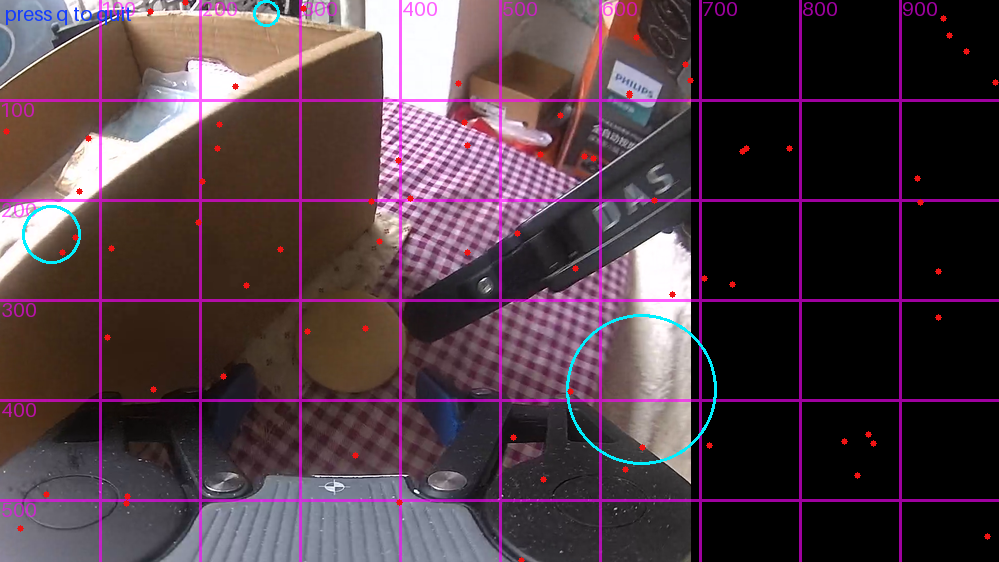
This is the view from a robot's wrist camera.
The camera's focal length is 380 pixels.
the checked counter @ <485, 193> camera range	9 in
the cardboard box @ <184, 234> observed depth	4 in
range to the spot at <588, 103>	20 in
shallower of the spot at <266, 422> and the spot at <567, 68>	The spot at <266, 422>
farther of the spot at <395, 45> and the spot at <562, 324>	The spot at <395, 45>
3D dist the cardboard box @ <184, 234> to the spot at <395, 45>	38 in
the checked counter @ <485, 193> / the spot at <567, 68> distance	45 in
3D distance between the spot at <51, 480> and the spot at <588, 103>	30 in
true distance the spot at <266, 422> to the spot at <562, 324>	6 in
